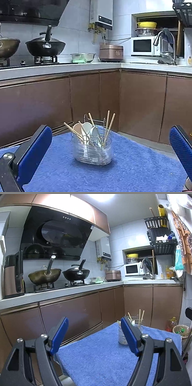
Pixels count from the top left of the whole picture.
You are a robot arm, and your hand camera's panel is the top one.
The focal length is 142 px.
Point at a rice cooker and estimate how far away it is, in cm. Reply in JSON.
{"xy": [111, 53], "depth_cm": 166.4}
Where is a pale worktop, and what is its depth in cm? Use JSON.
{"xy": [44, 69], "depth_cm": 69.1}
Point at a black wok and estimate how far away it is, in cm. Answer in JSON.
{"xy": [46, 47], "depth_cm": 88.3}
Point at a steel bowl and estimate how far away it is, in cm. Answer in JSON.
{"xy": [82, 57], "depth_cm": 135.9}
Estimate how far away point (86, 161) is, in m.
0.46
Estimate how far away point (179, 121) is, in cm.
107.7
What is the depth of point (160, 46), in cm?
155.9
